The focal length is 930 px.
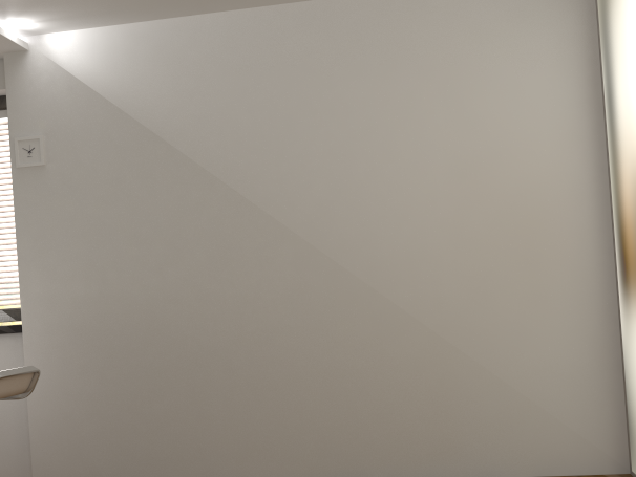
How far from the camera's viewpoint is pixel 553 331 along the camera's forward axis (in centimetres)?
514

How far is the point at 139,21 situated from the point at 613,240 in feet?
9.70

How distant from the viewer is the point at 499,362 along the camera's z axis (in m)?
5.17

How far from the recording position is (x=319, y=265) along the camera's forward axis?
531 centimetres

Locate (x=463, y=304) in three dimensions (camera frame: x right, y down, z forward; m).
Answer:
(0.80, 0.37, 5.21)

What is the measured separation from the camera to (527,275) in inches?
204

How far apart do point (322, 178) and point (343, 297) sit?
0.68 meters

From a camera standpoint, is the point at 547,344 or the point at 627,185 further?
the point at 547,344

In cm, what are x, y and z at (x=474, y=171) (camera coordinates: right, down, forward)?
(86, -37, 523)

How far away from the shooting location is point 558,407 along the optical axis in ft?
16.8

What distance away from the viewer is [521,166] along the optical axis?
205 inches

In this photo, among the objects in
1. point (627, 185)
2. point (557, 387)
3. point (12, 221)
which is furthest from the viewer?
point (12, 221)

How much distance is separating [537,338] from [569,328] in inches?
6.8

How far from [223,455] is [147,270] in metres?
1.17

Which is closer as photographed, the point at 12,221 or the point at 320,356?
the point at 320,356

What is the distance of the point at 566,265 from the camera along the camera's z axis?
5154mm

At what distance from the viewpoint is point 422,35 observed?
530cm

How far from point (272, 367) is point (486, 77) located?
6.60 feet

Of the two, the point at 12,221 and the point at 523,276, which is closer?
the point at 523,276

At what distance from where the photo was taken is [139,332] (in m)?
5.41

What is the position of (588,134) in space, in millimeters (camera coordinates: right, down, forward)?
(1454, -557, 5173)

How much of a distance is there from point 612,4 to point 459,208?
4.20 feet

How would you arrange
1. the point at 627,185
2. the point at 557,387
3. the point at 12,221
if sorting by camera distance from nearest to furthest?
1. the point at 627,185
2. the point at 557,387
3. the point at 12,221
